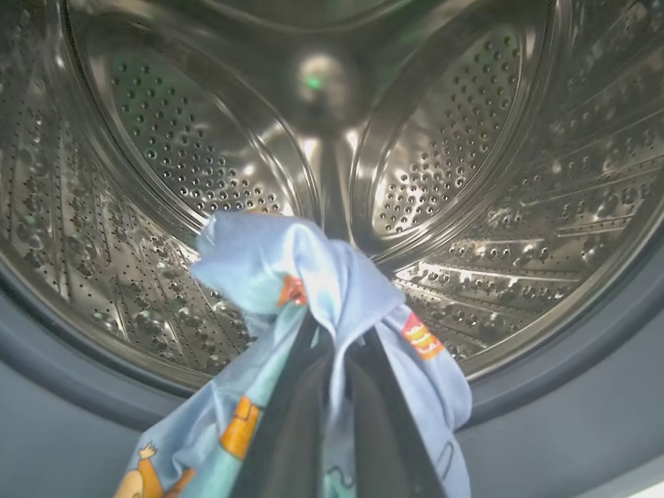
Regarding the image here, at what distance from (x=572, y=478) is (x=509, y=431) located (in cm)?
3.5

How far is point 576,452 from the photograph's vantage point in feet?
0.502

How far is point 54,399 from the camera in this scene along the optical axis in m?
0.158

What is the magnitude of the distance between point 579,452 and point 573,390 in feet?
0.097

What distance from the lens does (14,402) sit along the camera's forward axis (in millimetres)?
141

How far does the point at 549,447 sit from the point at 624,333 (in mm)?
67

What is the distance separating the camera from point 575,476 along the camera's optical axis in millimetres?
148

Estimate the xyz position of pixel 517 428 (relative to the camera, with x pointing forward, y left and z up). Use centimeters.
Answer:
(17.9, -9.9, -9.7)

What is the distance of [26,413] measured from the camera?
14.2cm

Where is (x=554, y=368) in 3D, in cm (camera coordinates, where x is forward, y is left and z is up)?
(18.2, -12.2, -6.6)

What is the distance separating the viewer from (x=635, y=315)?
6.14 inches

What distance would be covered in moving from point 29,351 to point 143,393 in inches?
2.34

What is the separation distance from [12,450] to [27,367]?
1.46 inches

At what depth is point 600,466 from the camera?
0.143 meters

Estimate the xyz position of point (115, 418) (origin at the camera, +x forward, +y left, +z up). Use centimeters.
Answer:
(17.6, 11.0, -8.6)

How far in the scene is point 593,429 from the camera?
0.152 metres

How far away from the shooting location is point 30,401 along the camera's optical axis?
147 mm

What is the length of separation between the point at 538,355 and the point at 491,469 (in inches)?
2.62
